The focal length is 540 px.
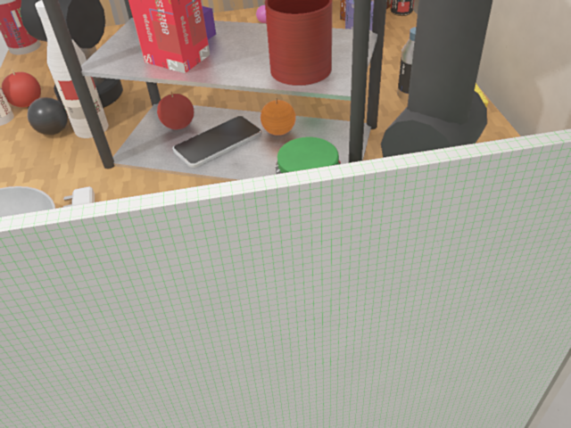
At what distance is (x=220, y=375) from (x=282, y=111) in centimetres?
42.5

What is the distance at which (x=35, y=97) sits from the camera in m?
1.02

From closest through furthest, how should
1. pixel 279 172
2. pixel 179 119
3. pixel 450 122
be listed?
pixel 450 122 < pixel 279 172 < pixel 179 119

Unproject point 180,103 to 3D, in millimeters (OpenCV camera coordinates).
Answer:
(-178, -188, 911)

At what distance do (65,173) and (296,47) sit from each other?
1.498 feet

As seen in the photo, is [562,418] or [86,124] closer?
[86,124]

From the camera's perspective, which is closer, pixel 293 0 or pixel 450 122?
pixel 450 122

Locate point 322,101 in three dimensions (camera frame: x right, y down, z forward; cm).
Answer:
(6.9, -21.1, 100.2)

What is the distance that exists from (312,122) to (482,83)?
35.9 cm

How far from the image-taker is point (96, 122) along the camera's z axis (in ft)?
2.72

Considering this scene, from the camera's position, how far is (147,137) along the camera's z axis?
0.94 m

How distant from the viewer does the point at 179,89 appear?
3.478 ft

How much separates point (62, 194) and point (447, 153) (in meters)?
0.60

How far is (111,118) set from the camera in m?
1.00

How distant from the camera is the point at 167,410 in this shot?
780 mm

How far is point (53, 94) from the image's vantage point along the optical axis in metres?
1.07

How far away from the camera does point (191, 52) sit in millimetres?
747
